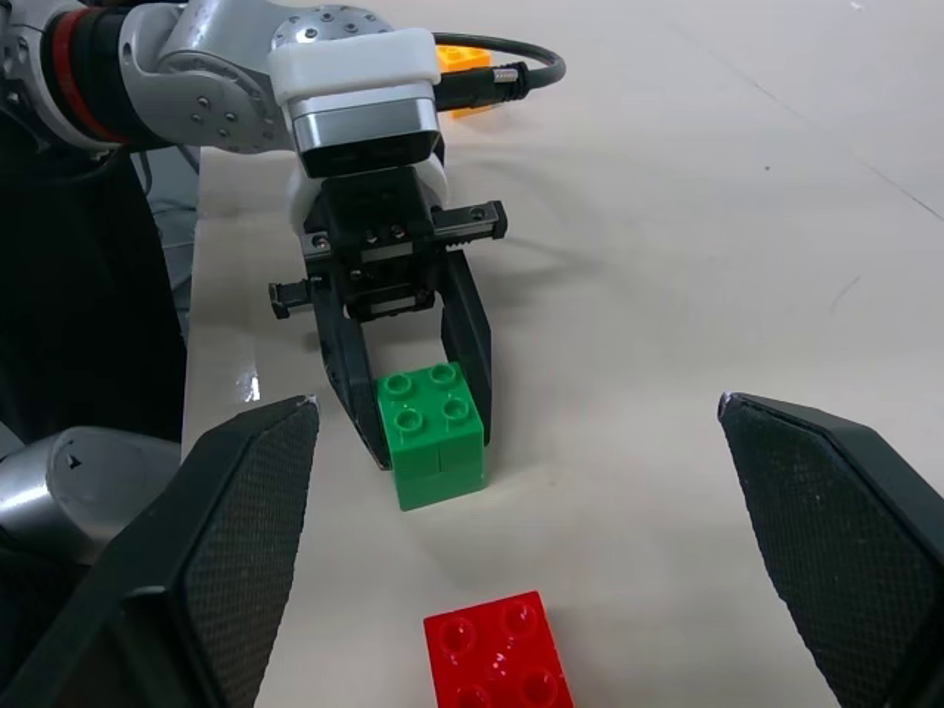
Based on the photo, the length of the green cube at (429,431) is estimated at 45 mm.
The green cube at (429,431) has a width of 29 mm.
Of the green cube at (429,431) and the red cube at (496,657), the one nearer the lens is the red cube.
